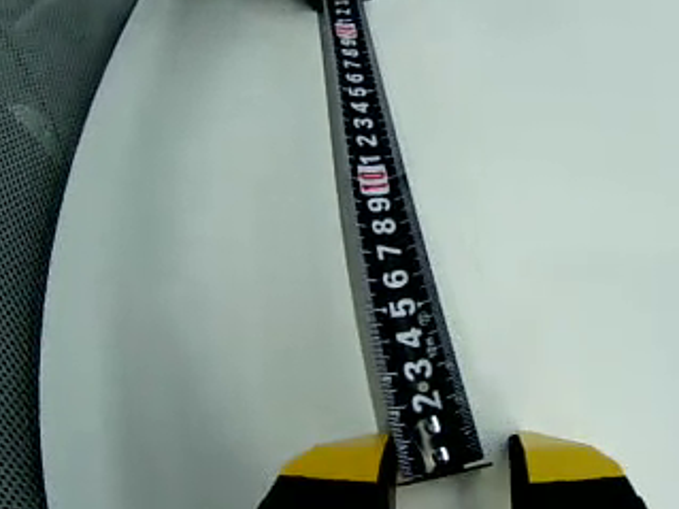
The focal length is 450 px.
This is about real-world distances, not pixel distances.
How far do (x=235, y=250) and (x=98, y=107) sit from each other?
15.6 centimetres

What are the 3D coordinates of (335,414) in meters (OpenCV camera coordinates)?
(-0.003, 0.051, 0.138)

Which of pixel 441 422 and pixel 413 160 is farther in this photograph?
pixel 413 160

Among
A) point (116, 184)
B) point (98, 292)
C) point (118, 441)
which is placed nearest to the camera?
point (118, 441)

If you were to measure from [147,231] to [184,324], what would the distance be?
0.163 ft

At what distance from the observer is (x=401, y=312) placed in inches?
5.28

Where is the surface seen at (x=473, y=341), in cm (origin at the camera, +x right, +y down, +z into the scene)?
(4.2, 2.9, 13.9)

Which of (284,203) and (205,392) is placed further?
(284,203)

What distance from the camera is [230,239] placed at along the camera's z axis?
17.5 cm

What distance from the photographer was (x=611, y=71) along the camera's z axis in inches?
6.98

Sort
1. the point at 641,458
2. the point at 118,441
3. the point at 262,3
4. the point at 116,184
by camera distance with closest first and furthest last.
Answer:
the point at 641,458, the point at 118,441, the point at 116,184, the point at 262,3

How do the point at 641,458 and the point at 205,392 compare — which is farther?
the point at 205,392

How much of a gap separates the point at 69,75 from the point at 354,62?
0.715 ft

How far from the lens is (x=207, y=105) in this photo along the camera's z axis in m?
0.216

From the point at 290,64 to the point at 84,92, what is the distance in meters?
0.172

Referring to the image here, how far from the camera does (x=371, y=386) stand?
13.9cm

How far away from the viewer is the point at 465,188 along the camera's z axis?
6.46 inches

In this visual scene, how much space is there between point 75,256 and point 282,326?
11.6 cm

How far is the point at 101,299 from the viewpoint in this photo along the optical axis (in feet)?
0.580

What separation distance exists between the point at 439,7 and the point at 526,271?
162 millimetres

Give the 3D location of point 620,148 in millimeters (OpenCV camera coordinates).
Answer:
(116, -44, 158)

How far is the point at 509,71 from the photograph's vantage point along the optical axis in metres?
0.188

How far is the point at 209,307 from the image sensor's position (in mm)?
164
